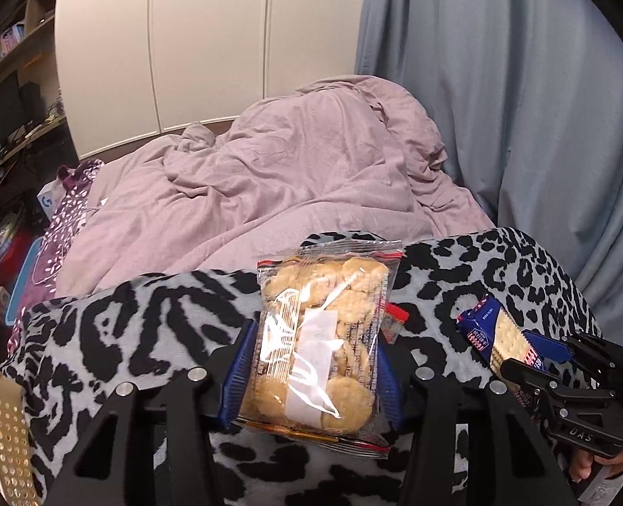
As far as I can tell, the point at (320,76) is 91 cm from the camera.
From where the picture was taken, the point at (178,163) is about 60 cm away.
From where the picture was taken, the point at (294,392) is about 9 cm away.
The depth offset of the point at (337,253) relative to the point at (200,382) is 7 cm.
Measured in 3D, the distance from the point at (177,428) to the point at (200,382) is 2 cm.
In the comparison between the point at (392,128) and the point at (177,428), the closer to the camera is the point at (177,428).
